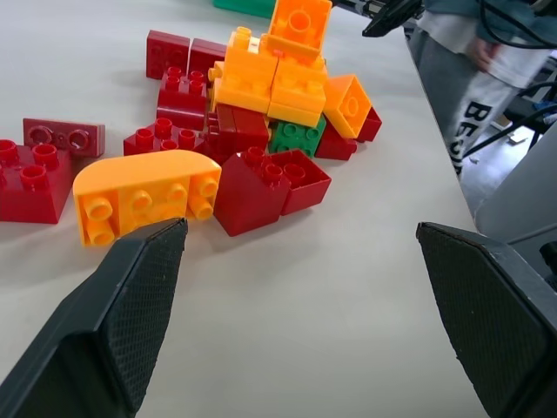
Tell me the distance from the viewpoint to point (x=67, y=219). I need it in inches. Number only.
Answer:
6
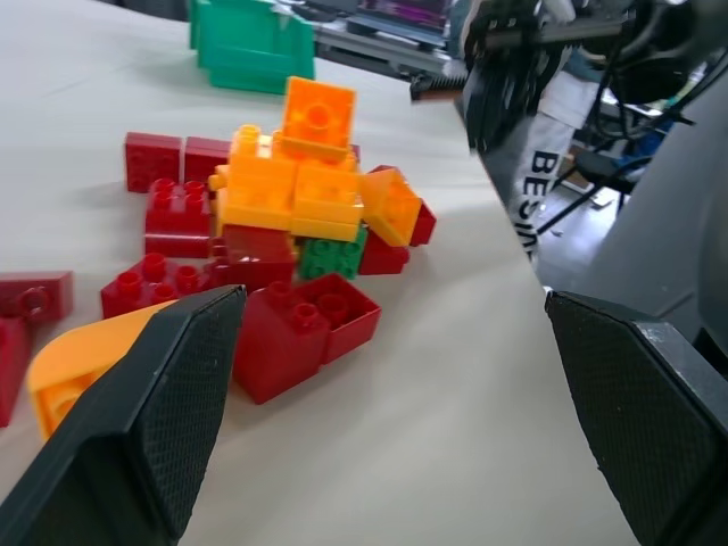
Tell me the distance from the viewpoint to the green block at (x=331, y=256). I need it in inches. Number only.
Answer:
9
